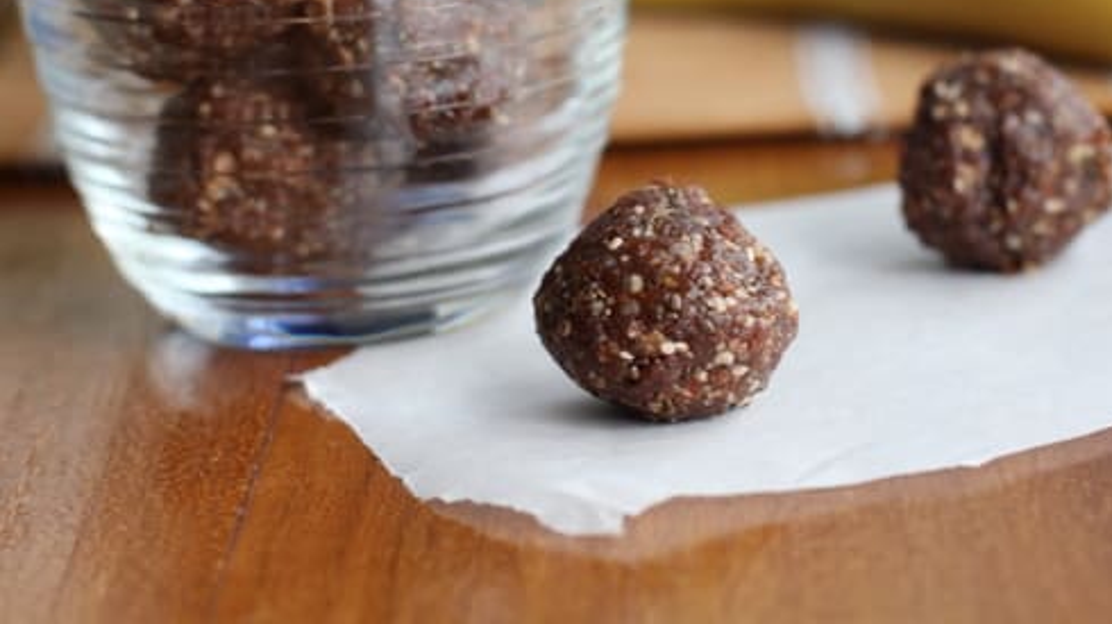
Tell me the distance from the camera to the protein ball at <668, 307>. 437 mm
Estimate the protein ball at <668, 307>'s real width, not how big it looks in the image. 36 mm
